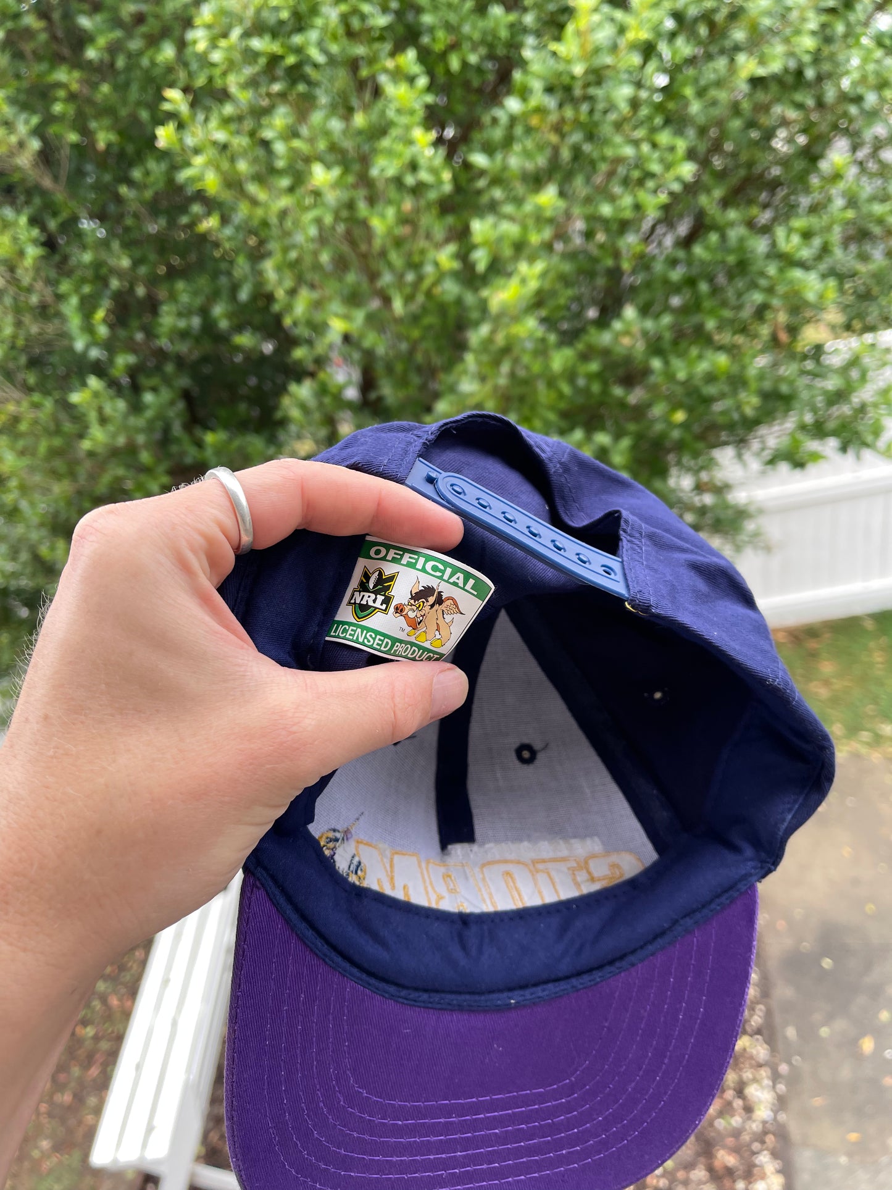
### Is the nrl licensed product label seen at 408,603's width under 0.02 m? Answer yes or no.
No.

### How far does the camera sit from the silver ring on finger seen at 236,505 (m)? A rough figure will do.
That's 0.19 m.

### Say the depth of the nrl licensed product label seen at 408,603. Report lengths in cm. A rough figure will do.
21 cm, roughly.

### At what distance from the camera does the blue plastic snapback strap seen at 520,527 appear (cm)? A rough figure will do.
Somewhere near 21 cm.

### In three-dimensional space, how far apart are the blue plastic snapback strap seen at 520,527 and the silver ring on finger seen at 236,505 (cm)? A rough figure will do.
Just about 7 cm.

